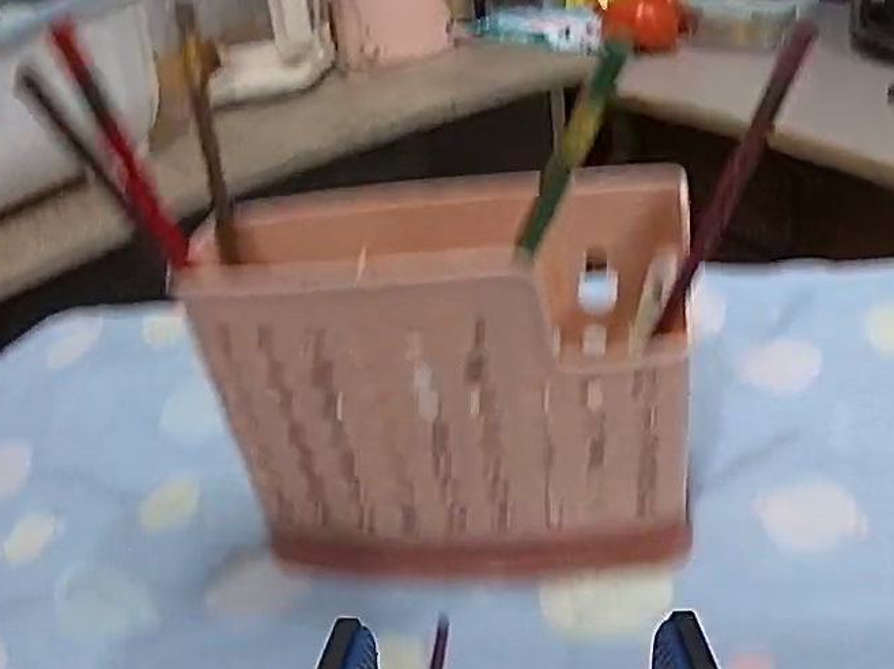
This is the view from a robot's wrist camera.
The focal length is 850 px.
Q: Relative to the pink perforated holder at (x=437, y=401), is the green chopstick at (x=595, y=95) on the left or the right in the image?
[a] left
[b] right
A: [b] right
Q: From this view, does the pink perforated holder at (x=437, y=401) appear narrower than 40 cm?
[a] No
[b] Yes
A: [b] Yes
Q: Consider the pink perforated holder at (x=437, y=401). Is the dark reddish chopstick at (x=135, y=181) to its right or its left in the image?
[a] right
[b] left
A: [b] left
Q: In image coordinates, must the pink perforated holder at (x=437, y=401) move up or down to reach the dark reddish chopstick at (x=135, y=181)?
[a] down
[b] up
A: [b] up
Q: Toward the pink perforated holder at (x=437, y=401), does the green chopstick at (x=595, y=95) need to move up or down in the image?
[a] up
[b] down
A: [b] down
